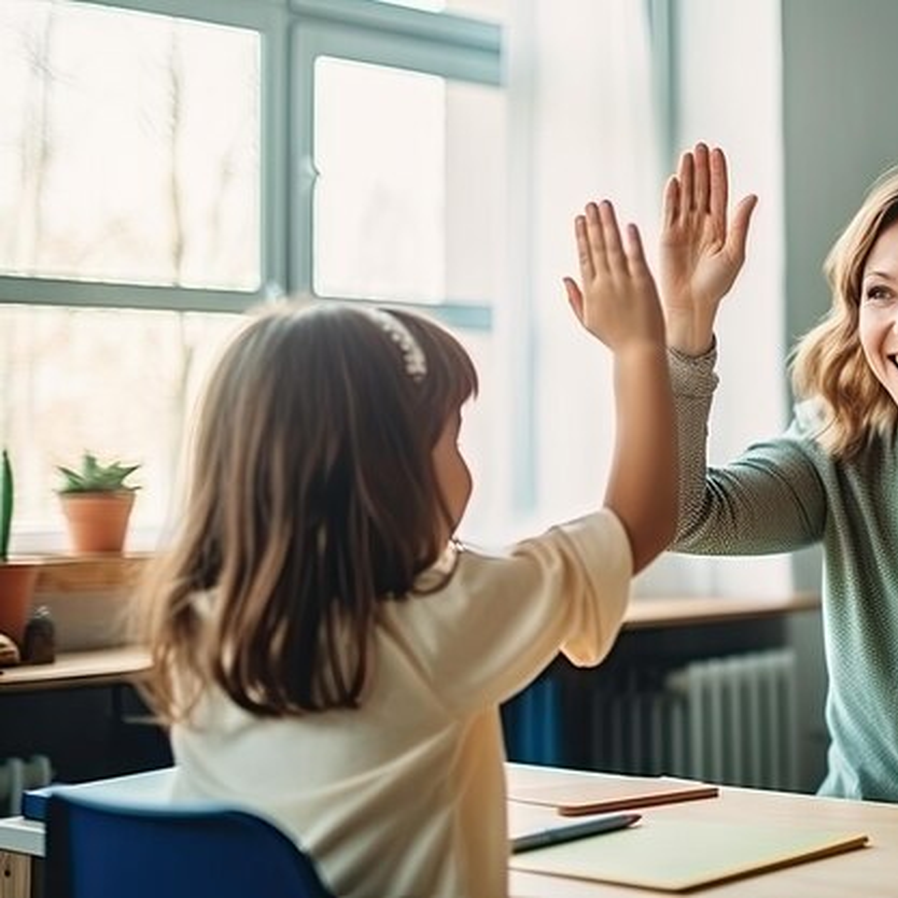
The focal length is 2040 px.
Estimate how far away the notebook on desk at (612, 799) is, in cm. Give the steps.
Edge pixels: (526, 804), (713, 784)
Real size ≈ 19.4 cm
Size in the image = sqrt((713 - 526)^2 + (804 - 784)^2) = 188 px
Distance = focal length * real size / size in the image = 2040 * 19.4 / 188 = 210.5 cm
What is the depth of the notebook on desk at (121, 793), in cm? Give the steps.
Edge pixels: (21, 808), (170, 783)
Real size ≈ 15.9 cm
Size in the image = sqrt((170 - 21)^2 + (808 - 783)^2) = 151 px
Distance = focal length * real size / size in the image = 2040 * 15.9 / 151 = 214.8 cm
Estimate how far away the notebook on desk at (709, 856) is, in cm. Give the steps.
Edge pixels: (512, 856), (829, 856)
Real size ≈ 27.4 cm
Size in the image = 829 - 512 = 317 px
Distance = focal length * real size / size in the image = 2040 * 27.4 / 317 = 176.3 cm
